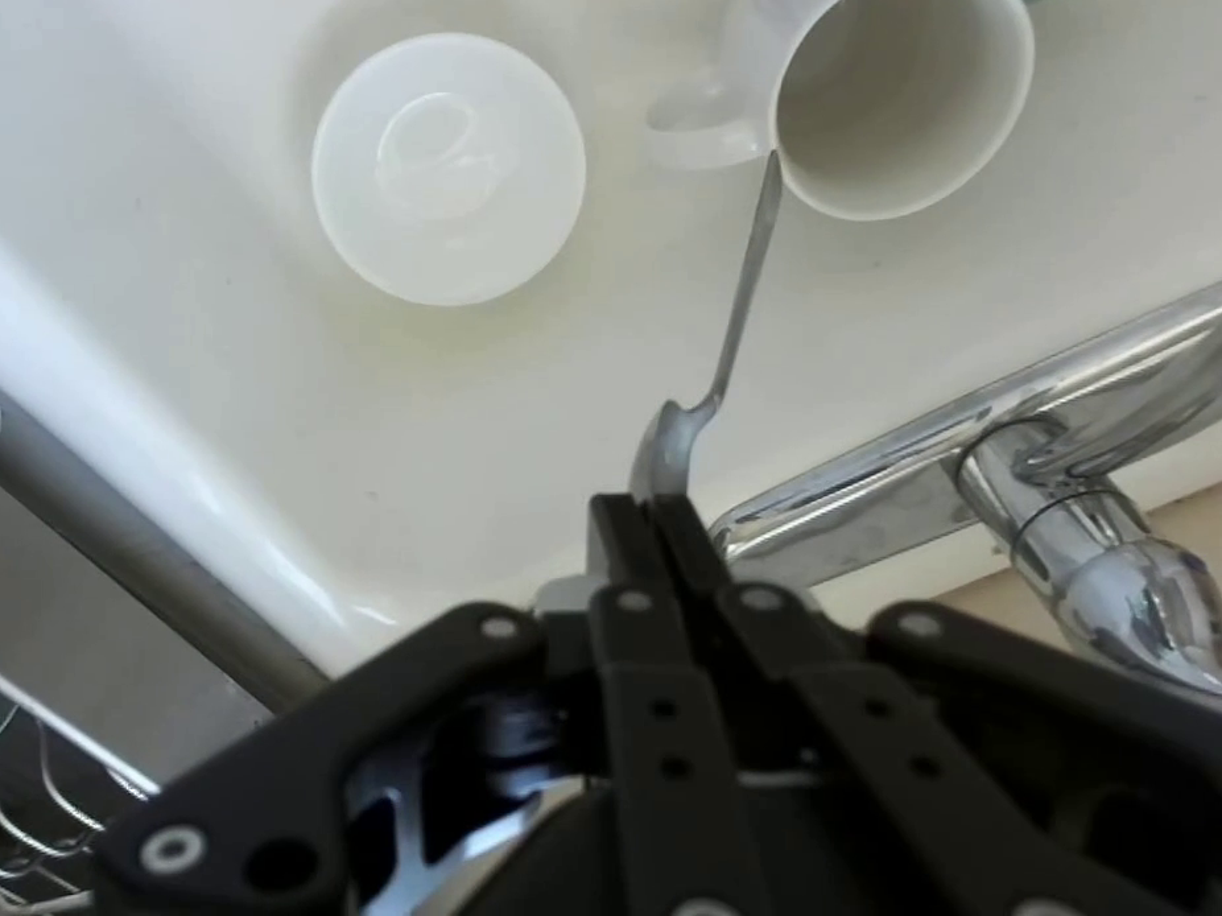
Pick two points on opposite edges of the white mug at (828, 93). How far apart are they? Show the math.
Actual size ≈ 17.0 cm
Endpoints: (665, 93), (1026, 93)
Apparent size = 1026 - 665 = 361 px
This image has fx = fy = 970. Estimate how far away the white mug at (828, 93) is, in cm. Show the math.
Distance from the camera = focal length * actual size / apparent size = 970 * 17.0 / 361 = 45.7 cm
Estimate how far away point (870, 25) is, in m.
0.450
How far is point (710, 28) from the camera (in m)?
0.487
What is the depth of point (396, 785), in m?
0.100
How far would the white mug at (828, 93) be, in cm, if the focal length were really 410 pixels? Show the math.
Distance from the camera = focal length * actual size / apparent size = 410 * 17.0 / 361 = 19.3 cm
